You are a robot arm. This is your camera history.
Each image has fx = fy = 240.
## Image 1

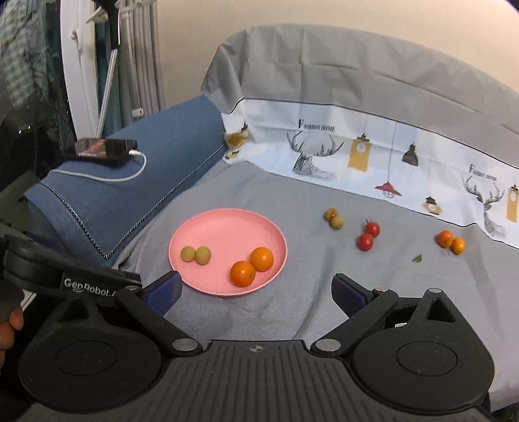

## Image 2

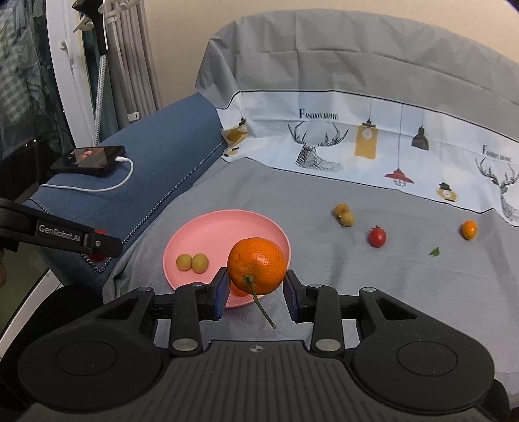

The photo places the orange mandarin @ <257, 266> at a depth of 13.0 cm.
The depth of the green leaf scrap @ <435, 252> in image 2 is 35.9 cm.
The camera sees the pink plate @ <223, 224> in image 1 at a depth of 46.9 cm.
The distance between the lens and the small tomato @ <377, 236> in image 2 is 38.5 cm.
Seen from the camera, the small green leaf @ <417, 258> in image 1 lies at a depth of 41.3 cm.
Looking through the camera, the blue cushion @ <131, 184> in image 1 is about 38.4 cm away.
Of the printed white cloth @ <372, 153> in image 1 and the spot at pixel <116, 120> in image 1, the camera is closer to the printed white cloth @ <372, 153> in image 1.
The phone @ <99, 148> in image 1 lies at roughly 37.5 cm from the camera.
